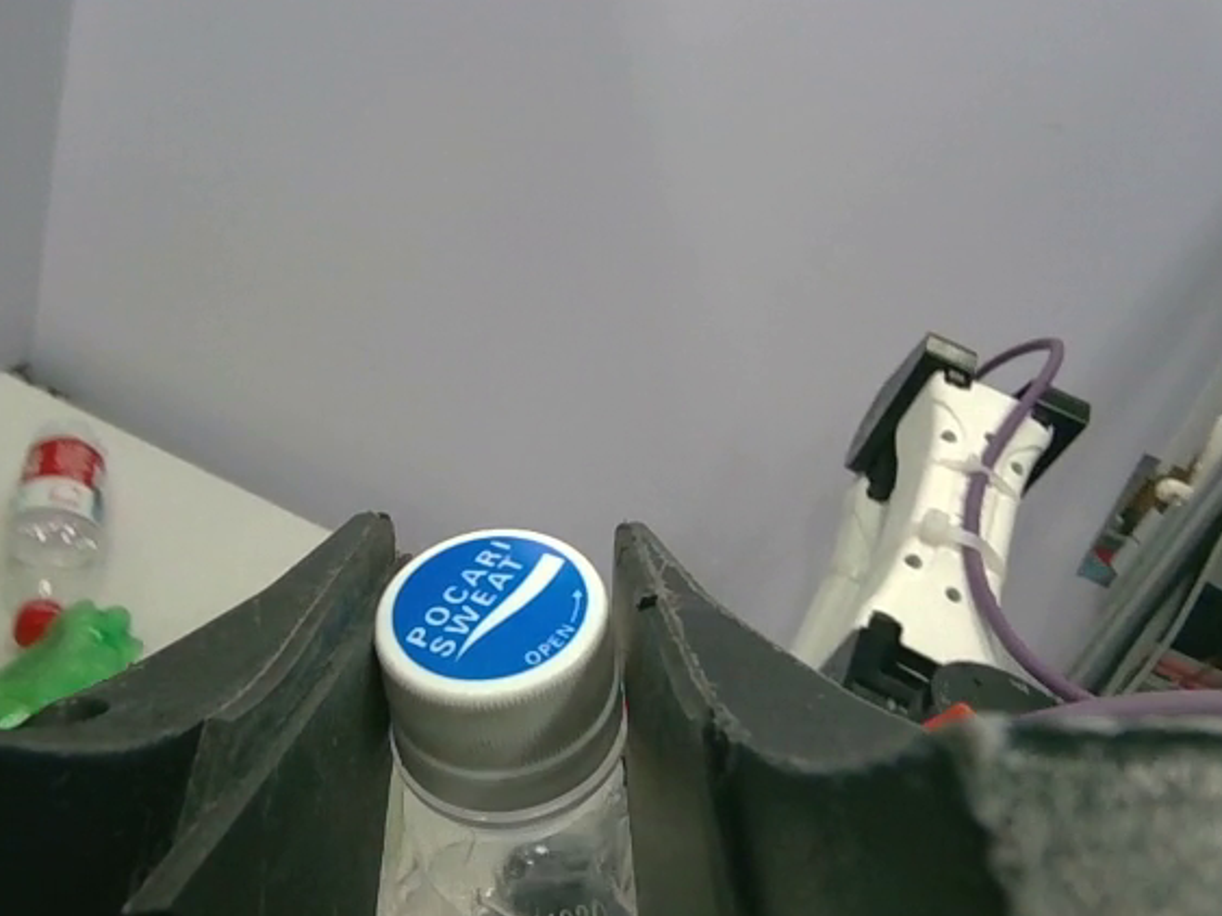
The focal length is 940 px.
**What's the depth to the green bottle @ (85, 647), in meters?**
0.594 meters

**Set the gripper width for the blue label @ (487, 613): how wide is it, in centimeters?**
2.4 centimeters

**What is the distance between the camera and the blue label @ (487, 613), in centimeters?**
11.4 centimeters

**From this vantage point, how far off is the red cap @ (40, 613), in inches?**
24.9 inches

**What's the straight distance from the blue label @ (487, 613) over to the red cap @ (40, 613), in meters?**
0.623 meters

